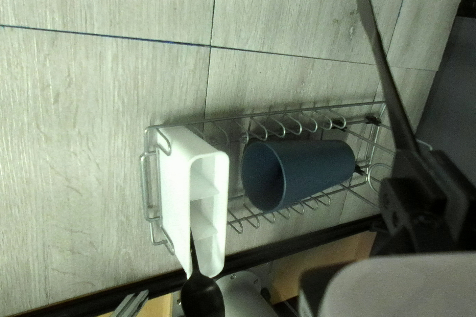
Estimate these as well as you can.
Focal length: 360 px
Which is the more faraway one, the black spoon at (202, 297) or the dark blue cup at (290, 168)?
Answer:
The dark blue cup is deeper.
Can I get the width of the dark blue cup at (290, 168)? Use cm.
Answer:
7.6 centimetres
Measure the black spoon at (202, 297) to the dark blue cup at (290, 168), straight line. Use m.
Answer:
The distance is about 0.172 metres.
